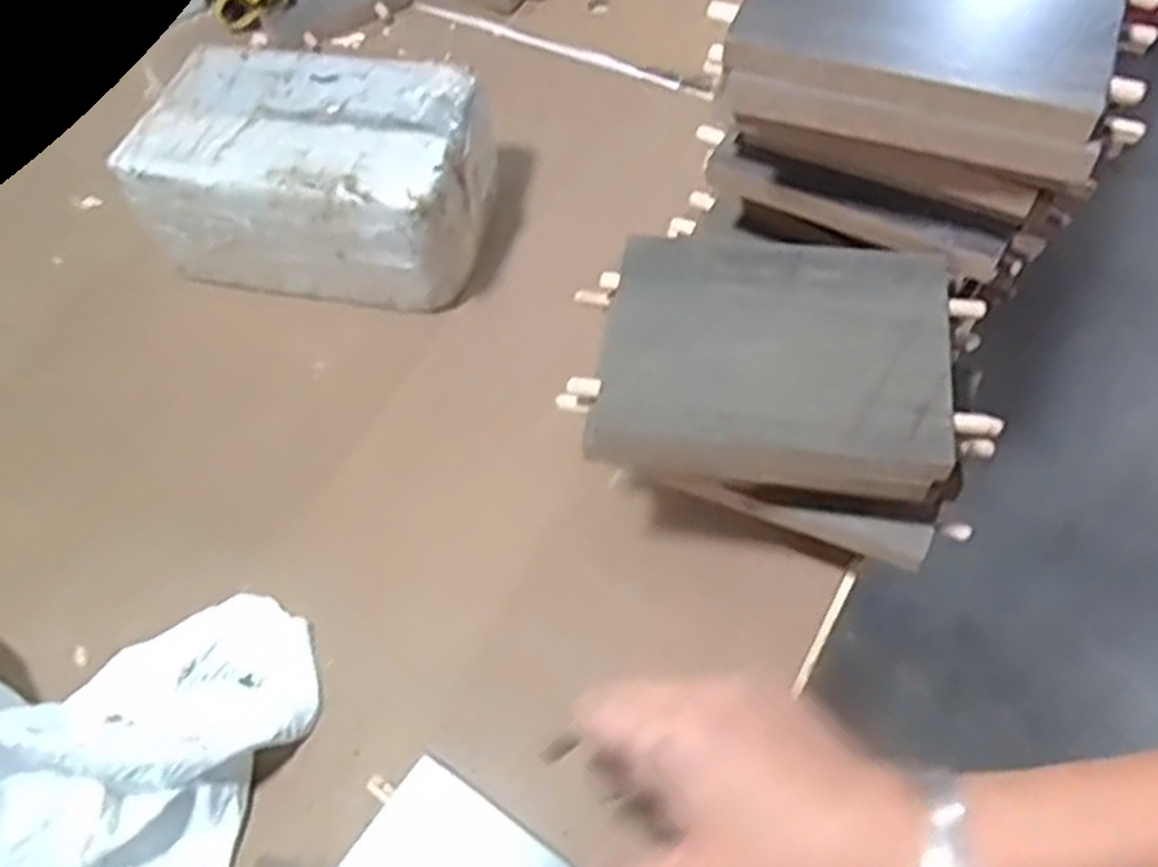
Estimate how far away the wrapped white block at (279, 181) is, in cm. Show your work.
Edges: (108, 156), (490, 203)
Actual size ≈ 25.0 cm
Apparent size = √((490 − 108)² + (203 − 156)²) = 385 px
Focal length ≈ 930 px
Depth = focal length × actual size / apparent size = 930 × 25.0 / 385 = 60.4 cm
